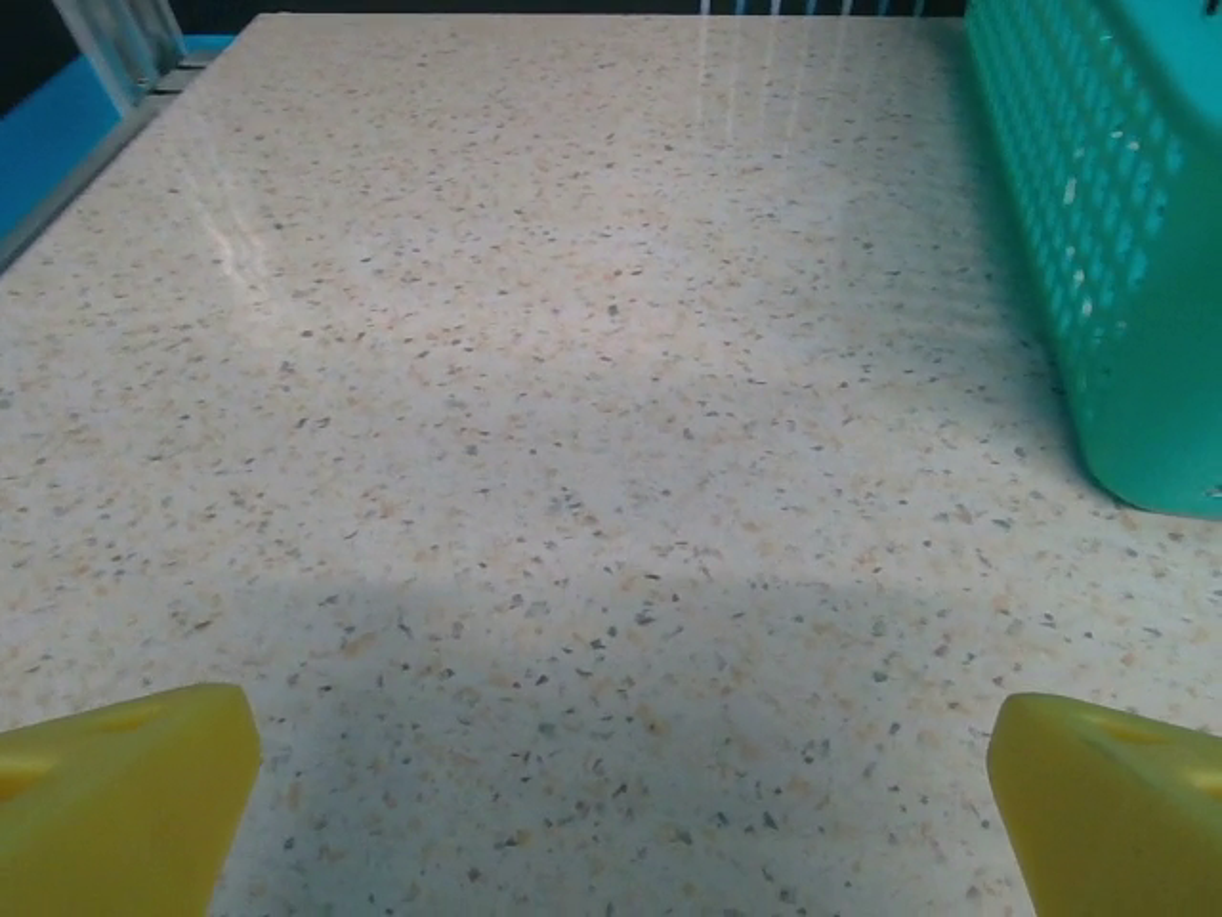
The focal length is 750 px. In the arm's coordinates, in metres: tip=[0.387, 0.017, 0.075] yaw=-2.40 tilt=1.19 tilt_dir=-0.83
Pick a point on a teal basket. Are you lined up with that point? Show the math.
Teal basket: pixel (1100, 86)
Where the gripper would land if it went straight down: (622, 857)
Error right in the image: about 0.117 m
Error up in the image: about 0.154 m
Image right, in the arm's axes = (cos(yaw), sin(yaw)) = (cos(-2.40), sin(-2.40)) = (-0.737, -0.675)
Image up, in the arm's axes = (-sin(yaw), cos(yaw)) = (0.675, -0.737)
Move = error right * image right + error up * image up = 0.117 * (-0.737, -0.675) + 0.154 * (0.675, -0.737) = (0.018, -0.192) m
New position = tip + move = (0.387, 0.017) + (0.018, -0.192) = (0.405, -0.175) m
Length of the move = sqrt(0.018^2 + (-0.192)^2) = 0.193 m
Lined up (within 0.02 m)? 0.193 >= 0.02, so no
